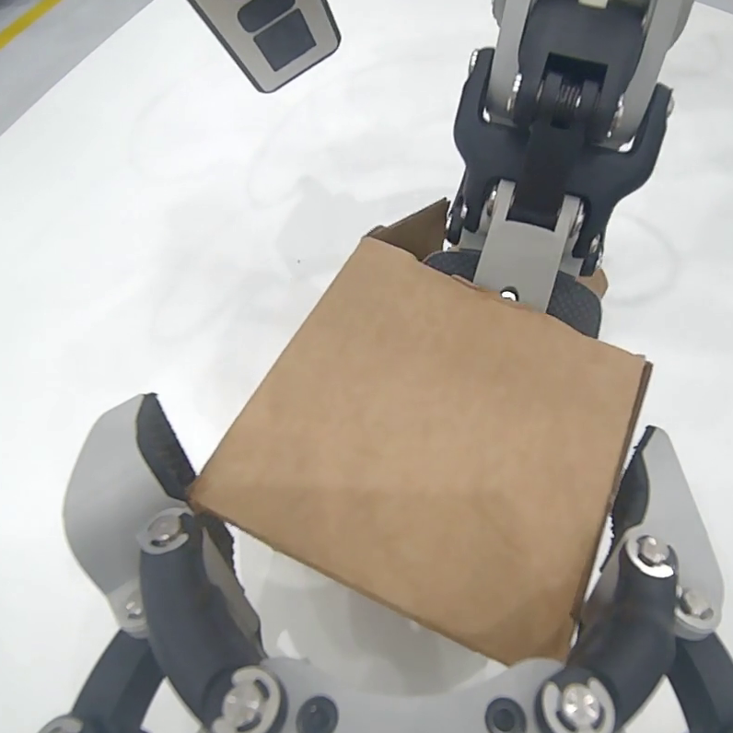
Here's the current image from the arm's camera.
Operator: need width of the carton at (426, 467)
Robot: Best guess: 8.0 cm.
